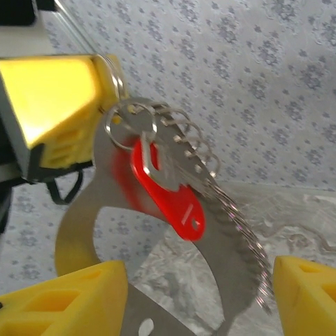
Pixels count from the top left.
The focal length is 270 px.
Gripper needs to go left or right to reach the red key @ (171,199)?
left
How far ahead along the tool axis is the red key @ (171,199) from the TCP (cm)? Just the number.
1.5
In the image, to point at the red key @ (171,199), up or down for the end effector?
up
